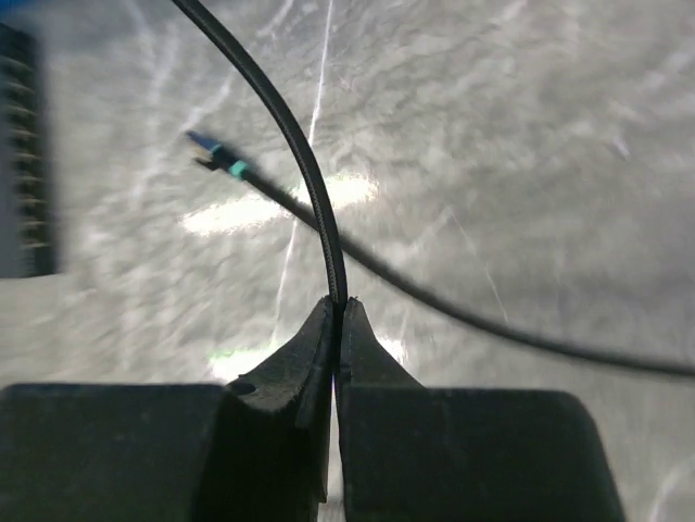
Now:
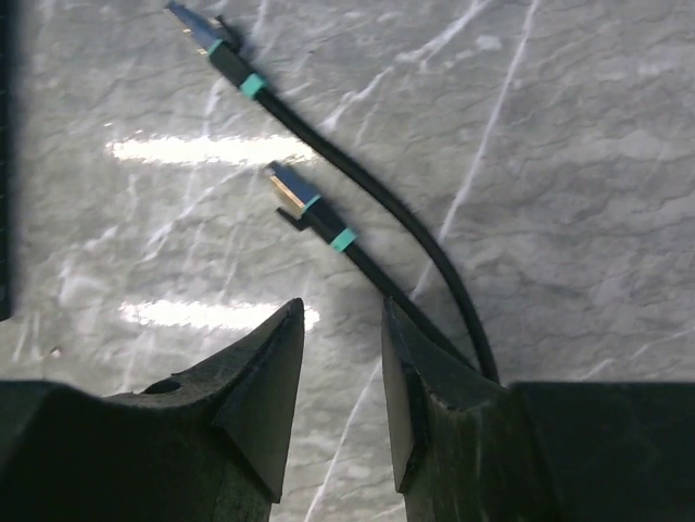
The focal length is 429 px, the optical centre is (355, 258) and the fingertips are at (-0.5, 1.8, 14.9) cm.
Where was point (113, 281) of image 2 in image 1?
[116, 231]
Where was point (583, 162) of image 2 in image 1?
[390, 68]
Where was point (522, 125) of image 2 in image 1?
[344, 54]
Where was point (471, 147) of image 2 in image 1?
[315, 79]
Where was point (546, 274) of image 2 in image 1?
[387, 154]
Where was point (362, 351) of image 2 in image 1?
[276, 243]
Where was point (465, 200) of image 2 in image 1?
[319, 116]
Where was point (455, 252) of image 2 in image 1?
[321, 155]
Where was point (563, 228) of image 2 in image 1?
[389, 118]
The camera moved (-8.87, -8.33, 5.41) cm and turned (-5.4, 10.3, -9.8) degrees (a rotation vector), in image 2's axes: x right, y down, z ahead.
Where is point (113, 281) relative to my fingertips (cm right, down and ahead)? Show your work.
In image 1: (116, 231)
Lens distortion: small
Without the rotation = (116, 231) rotated by (5.4, -10.3, 9.8) degrees = (11, 130)
Shift in y = 130 - 281 = -151 px
Pixels from centre = 130 - 258 = -128 px
Depth = (focal length * move down - pixels from centre * move ahead) / shift = (429 * (-8.33) - (-128) * 5.41) / (-151) = (-3573.57 - (-692.48)) / (-151) = -2881.09 / (-151) = 19.1 cm
Right of the camera = (x - centre x) * depth / focal length = (113 - 355) * 19.1 / 429 = -10.8 cm
Down from the camera = (y - centre y) * depth / focal length = (281 - 258) * 19.1 / 429 = 1.0 cm
From the fingertips = (right, down, depth) - fingertips = (-10.8, 1.0, 19.1) - (-0.5, 1.8, 14.9) = (-10.3, -0.8, 4.2) cm
Would closing now pinch that exact spot? no
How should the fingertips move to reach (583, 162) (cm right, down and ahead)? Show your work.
In image 1: (390, 68)
Lens distortion: small
Without the rotation = (390, 68) rotated by (5.4, -10.3, 9.8) degrees = (350, 21)
Shift in x = 350 - 583 = -233 px
Pixels from centre = 350 - 355 = -5 px
Depth = (focal length * move right - pixels from centre * move ahead) / shift = (429 * (-8.87) - (-5) * 5.41) / (-233) = (-3805.23 - (-27.05)) / (-233) = -3778.18 / (-233) = 16.2 cm
Right of the camera = (x - centre x) * depth / focal length = (583 - 355) * 16.2 / 429 = 8.6 cm
Down from the camera = (y - centre y) * depth / focal length = (162 - 258) * 16.2 / 429 = -3.6 cm
From the fingertips = (right, down, depth) - fingertips = (8.6, -3.6, 16.2) - (-0.5, 1.8, 14.9) = (9.1, -5.4, 1.3) cm
Would closing now pinch that exact spot? no
